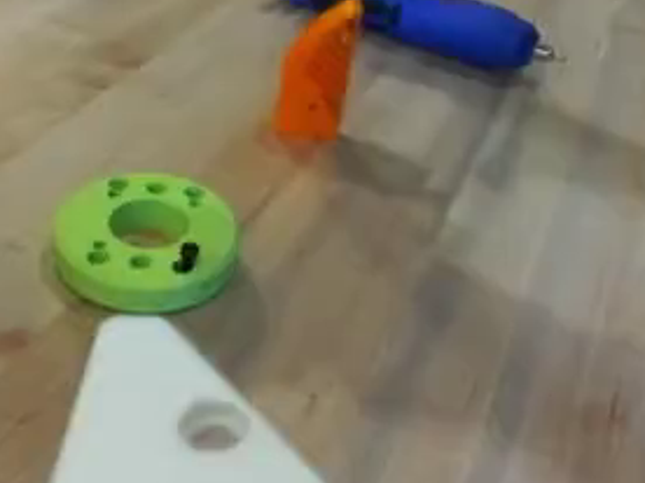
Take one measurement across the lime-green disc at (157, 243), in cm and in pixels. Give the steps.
Physical span ≈ 8.4 cm
Edge pixels: (54, 243), (237, 243)
Span in pixels = 237 − 54 = 183 px
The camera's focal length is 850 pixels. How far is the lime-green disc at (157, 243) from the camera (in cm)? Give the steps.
Distance = focal length × physical span / span in pixels = 850 × 8.4 / 183 = 39.0 cm
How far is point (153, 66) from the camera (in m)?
0.567
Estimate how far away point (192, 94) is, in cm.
54.7
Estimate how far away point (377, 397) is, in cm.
37.5
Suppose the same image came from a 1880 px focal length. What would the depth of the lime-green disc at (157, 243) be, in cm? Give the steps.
Distance = focal length × physical span / span in pixels = 1880 × 8.4 / 183 = 86.3 cm
